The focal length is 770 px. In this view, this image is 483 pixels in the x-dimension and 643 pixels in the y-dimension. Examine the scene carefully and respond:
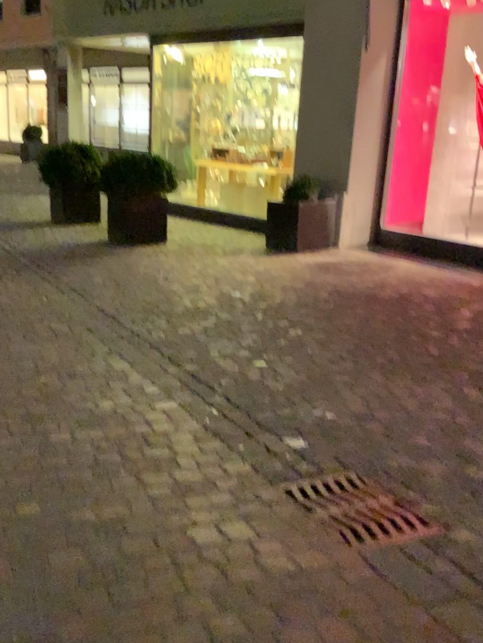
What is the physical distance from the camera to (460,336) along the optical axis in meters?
4.99

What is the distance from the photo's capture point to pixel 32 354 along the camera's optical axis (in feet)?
13.6

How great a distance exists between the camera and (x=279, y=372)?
4.19 metres

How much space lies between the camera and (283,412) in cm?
364

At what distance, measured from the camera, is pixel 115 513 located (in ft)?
8.45

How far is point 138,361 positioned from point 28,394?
0.78 metres

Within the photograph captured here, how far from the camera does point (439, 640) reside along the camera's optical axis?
80.6 inches

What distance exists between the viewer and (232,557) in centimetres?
238

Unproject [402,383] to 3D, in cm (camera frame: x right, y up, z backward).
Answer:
(85, -33, -410)

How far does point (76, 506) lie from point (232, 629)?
0.81 metres

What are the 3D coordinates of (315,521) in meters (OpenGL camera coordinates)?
(0.26, -0.69, -2.66)

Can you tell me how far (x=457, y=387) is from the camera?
4076 mm

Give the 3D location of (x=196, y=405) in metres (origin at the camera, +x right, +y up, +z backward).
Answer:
(-0.22, -0.40, -3.65)

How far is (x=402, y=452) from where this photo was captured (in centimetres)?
328
